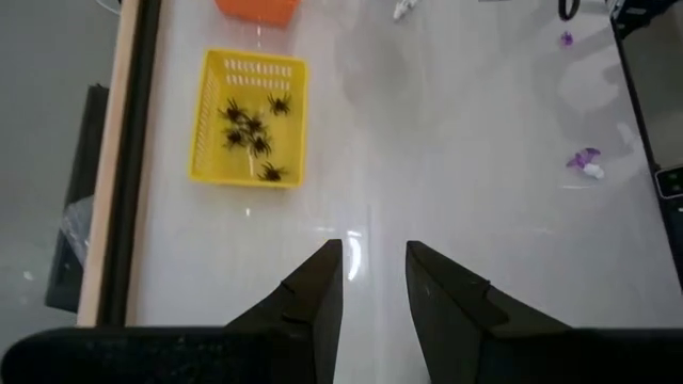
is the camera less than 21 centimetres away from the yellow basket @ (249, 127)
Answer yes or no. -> no
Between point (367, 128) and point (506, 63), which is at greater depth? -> point (506, 63)
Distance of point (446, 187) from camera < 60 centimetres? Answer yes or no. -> yes
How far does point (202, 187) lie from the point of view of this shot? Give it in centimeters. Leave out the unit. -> 38.7
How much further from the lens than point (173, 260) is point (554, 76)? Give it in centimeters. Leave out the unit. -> 17.7
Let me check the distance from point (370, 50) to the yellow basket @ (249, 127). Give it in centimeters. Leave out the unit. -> 20.4
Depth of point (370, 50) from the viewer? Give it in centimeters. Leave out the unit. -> 47.9
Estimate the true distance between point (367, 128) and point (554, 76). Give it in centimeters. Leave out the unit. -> 33.0
